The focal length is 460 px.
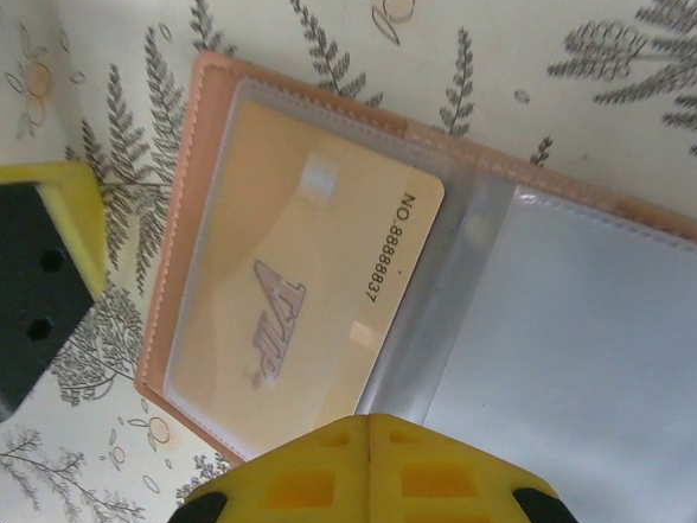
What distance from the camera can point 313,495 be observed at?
72mm

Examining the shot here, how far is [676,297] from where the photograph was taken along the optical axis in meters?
0.083

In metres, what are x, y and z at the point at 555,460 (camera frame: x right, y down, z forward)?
(0.044, 0.043, 0.097)

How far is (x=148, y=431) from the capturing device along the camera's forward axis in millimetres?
156

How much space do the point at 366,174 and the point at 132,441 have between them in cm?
12.7

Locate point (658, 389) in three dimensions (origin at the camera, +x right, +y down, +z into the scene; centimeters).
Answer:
(6.0, 2.5, 8.7)

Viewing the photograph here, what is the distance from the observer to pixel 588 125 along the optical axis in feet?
0.283

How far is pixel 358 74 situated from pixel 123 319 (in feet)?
0.358

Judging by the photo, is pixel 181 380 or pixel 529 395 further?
pixel 181 380

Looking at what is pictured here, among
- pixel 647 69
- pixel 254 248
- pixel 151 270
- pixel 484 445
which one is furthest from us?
pixel 151 270

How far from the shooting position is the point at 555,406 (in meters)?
0.095

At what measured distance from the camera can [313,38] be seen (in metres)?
0.109

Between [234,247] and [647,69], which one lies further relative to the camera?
[234,247]

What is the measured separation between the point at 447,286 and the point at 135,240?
0.099 meters

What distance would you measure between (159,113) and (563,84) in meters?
0.106

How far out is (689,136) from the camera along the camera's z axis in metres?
0.080

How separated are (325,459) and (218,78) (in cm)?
9.8

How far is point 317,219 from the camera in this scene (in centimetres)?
11.3

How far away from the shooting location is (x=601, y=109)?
3.34 inches

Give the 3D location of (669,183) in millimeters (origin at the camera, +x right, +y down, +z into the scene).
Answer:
(58, -14, 82)

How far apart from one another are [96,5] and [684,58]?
151 mm

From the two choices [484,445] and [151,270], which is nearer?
[484,445]

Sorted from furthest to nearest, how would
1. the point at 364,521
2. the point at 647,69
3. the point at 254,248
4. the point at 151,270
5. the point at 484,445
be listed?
the point at 151,270 > the point at 254,248 > the point at 484,445 > the point at 647,69 > the point at 364,521
